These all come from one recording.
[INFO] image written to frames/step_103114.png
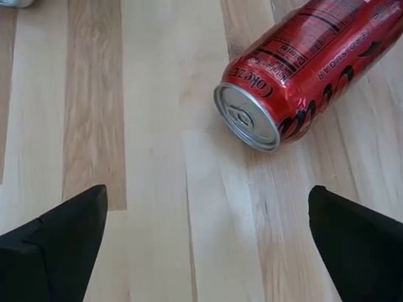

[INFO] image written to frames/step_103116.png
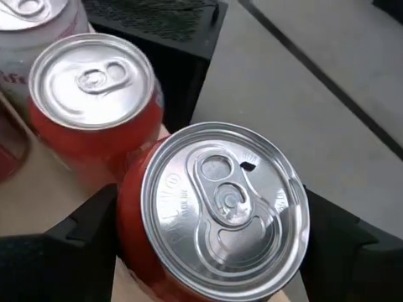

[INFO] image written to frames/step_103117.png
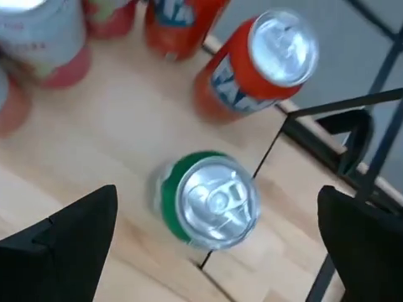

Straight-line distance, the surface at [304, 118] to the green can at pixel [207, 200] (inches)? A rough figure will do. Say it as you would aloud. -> Nine inches.
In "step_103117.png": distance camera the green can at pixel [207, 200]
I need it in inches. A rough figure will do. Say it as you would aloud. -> Seven inches.
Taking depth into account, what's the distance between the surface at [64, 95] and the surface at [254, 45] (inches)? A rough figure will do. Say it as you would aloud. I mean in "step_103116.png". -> Sixty-five inches.
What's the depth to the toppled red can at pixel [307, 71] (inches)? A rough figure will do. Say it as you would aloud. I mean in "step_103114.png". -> Six inches.
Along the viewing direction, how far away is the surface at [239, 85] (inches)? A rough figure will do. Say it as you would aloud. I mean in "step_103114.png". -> Six inches.
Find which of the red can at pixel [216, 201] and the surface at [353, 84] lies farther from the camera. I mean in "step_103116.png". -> The surface at [353, 84].
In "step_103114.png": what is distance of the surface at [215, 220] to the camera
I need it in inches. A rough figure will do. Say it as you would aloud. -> Seven inches.
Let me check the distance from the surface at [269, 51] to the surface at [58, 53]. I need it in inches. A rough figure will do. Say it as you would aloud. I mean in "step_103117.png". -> Six inches.
